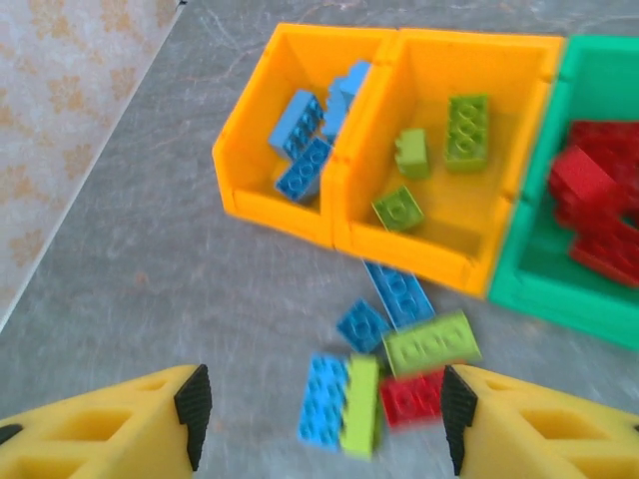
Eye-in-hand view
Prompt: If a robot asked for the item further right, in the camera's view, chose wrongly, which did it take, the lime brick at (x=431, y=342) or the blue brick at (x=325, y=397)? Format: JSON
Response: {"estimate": "the blue brick"}

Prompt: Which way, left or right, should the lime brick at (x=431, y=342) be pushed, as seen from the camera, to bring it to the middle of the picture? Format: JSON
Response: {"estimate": "left"}

